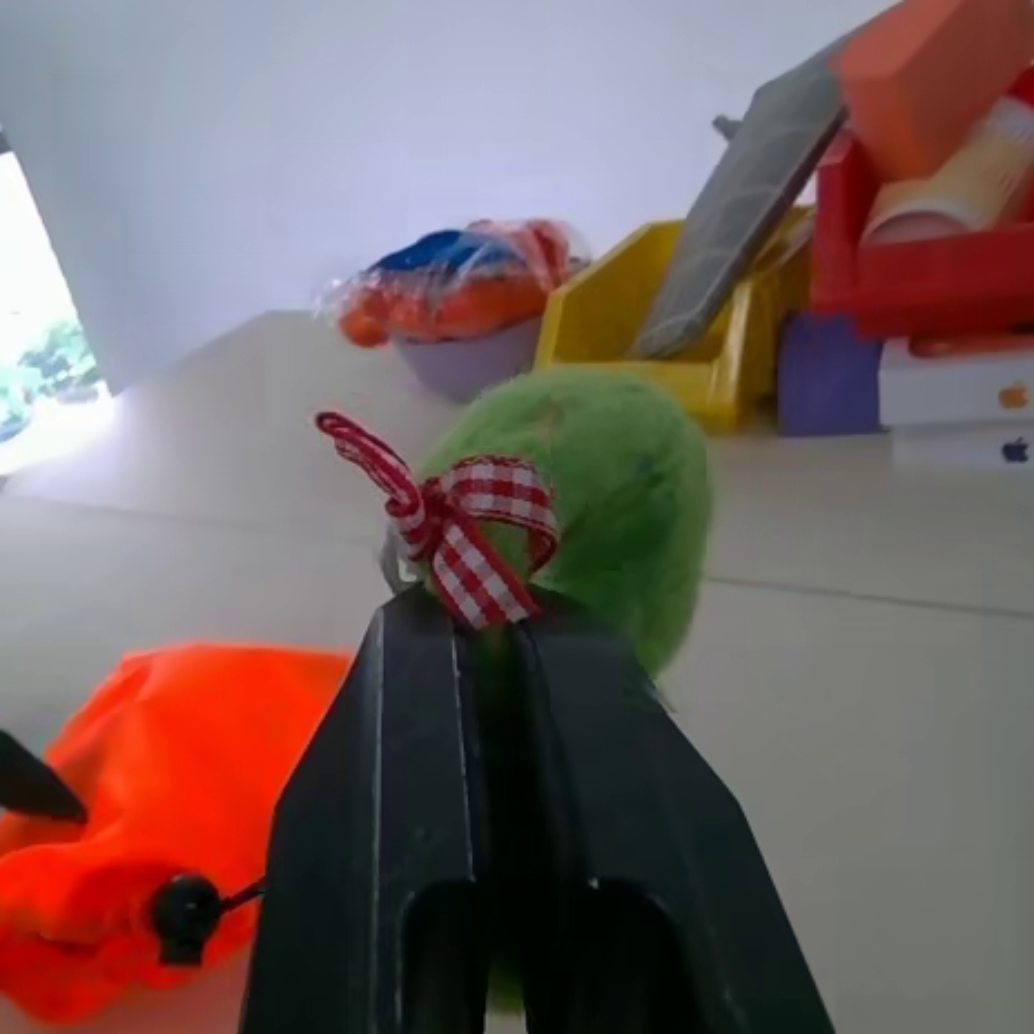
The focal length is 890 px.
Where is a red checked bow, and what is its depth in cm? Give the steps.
Pixel: (435, 513)
Edges: (400, 532), (506, 457)
Apparent size = √((506 - 400)² + (532 - 457)²) = 130 px
Physical size ≈ 1.3 cm
Depth = focal length · physical size / apparent size = 890 · 1.3 / 130 = 8.9 cm
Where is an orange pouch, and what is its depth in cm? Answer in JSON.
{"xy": [181, 752], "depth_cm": 29.9}
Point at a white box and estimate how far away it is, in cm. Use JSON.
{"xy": [990, 377], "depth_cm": 35.5}
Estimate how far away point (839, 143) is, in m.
0.418
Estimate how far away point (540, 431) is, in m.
0.100
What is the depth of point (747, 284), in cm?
44.6
